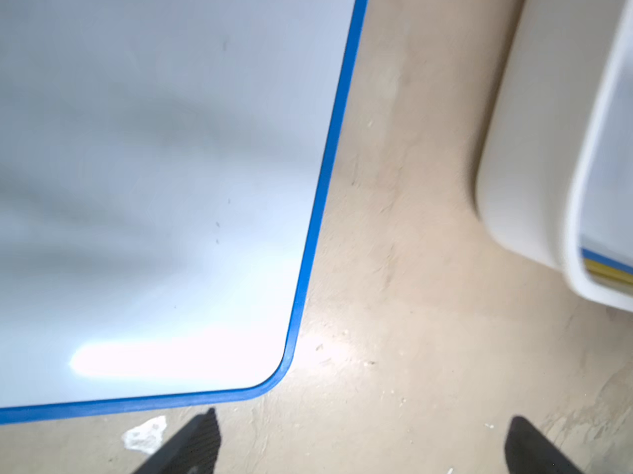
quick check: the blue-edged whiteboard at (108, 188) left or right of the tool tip left
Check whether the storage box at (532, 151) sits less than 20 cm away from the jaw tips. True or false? true
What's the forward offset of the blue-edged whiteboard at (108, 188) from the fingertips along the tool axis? 54 mm
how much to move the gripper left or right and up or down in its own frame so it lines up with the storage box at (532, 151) 83 mm to the right; 52 mm up
